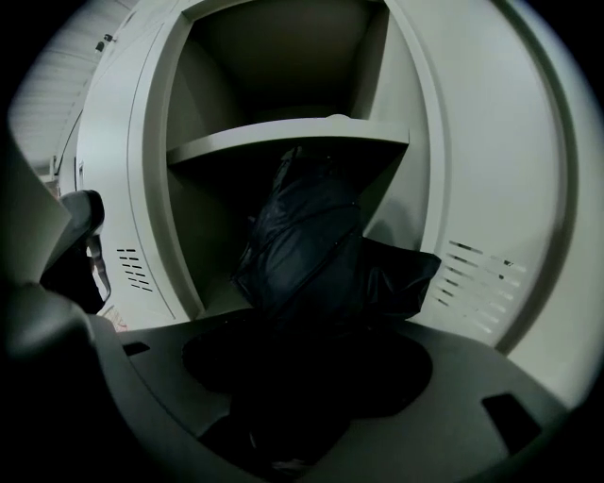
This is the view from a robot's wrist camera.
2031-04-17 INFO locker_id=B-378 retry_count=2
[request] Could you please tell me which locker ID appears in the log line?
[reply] B-378
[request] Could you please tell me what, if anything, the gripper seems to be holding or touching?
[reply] It seems to be holding or touching a dark, shiny item that looks like fabric or a bag.
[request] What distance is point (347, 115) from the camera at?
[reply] approx. 29.7 centimetres
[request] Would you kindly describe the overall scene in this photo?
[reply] The wide, round view looks into a pale metal cabinet or locker with a shelf inside and slotted vents on its panels. A dark, shiny, crumpled item is in front of the lower compartment. The dark parts of the gripper fill the bottom of the view.
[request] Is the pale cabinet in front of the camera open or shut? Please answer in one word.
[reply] Open
